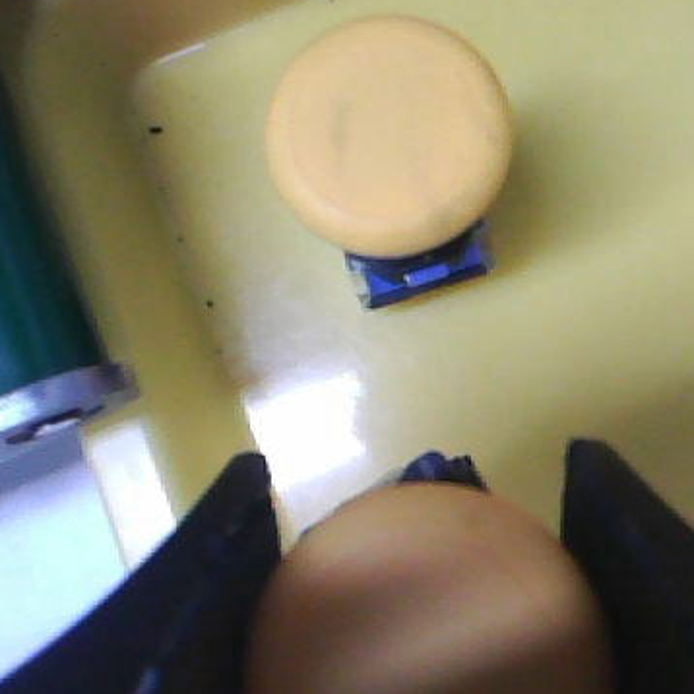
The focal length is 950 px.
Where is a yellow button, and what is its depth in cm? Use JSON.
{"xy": [390, 140], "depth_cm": 13.8}
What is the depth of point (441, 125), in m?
0.139
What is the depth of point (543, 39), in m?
0.218
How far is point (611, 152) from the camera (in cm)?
21.6
